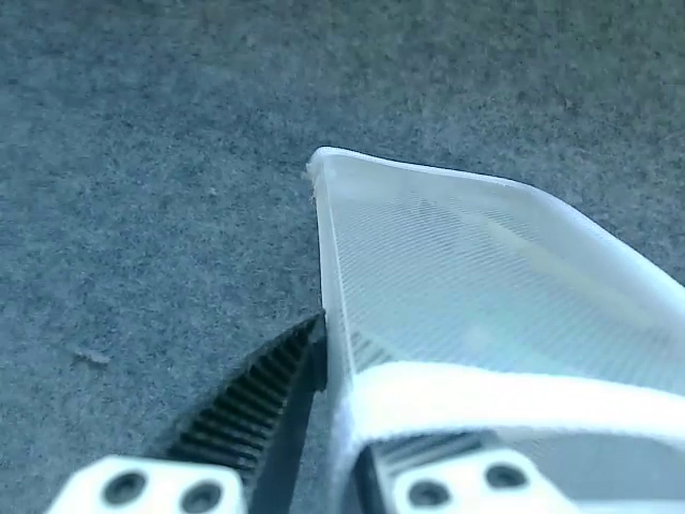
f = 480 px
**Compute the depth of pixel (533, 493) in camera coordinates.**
7 centimetres

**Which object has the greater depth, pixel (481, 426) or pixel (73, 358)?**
Pixel (73, 358)

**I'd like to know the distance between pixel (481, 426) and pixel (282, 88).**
29 centimetres

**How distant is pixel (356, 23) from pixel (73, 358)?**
29 centimetres

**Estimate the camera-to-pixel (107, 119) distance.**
33 centimetres

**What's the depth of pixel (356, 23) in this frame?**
34 centimetres

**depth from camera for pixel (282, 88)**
33 centimetres

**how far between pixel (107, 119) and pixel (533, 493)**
34 centimetres

